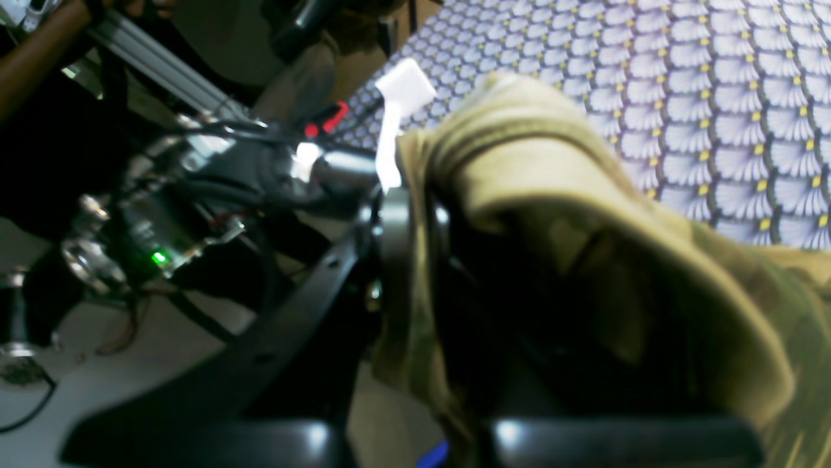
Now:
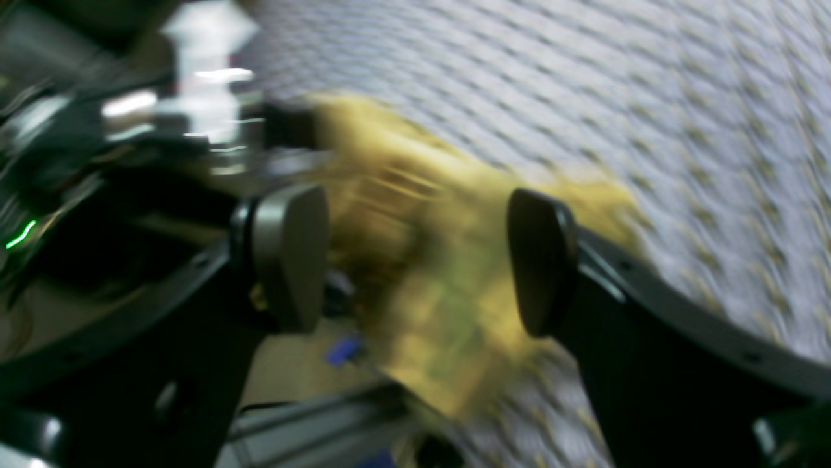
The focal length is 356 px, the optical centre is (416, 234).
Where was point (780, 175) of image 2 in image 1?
out of view
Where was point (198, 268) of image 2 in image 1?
on the gripper
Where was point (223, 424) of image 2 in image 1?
on the gripper
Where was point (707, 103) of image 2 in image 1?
out of view
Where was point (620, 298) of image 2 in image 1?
on the gripper
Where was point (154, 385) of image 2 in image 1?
on the gripper
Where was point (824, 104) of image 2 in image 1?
out of view
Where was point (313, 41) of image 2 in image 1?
[450, 104]
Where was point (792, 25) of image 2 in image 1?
out of view
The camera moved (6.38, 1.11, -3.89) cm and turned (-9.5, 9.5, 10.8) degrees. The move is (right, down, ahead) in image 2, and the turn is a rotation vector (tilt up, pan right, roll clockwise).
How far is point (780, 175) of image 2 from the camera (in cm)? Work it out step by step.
In image 1: out of view, so can't triangulate
Estimated depth ~ 19.5 cm
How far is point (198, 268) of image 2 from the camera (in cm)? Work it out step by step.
In image 1: it moves with the camera, so can't triangulate
Estimated depth ~ 7.5 cm
